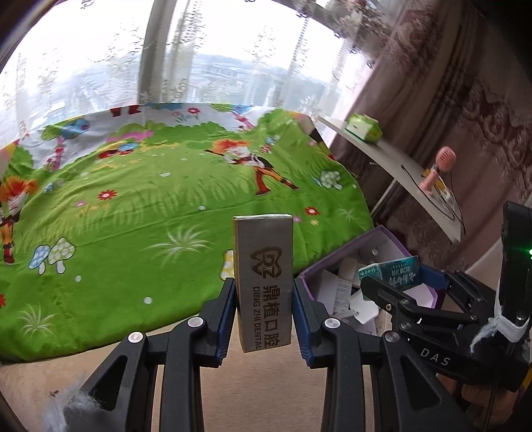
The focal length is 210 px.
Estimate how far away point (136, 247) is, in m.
0.25
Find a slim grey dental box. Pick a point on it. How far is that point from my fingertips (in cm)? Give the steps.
Where the fingertips would meet: pixel (261, 283), depth ≈ 13.1 cm
Slim grey dental box: pixel (264, 279), depth ≈ 10.2 cm
Ahead = object depth - fingertip depth = 10.2 - 13.1 = -2.9 cm
Right of the fingertips ≈ 0.1 cm
Down from the fingertips ≈ -1.0 cm
Distance = sqrt(ahead^2 + right^2 + down^2) = sqrt((-2.9)^2 + 0.1^2 + (-1.0)^2) = 3.1 cm
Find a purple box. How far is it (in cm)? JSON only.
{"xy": [335, 257], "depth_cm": 35.9}
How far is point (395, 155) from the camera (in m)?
0.73
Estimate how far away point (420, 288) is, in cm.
37.3
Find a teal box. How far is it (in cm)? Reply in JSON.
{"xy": [389, 270], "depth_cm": 15.0}
